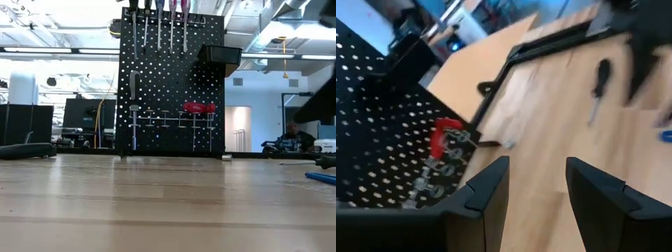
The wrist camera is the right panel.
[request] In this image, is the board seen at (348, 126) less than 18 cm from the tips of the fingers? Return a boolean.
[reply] false
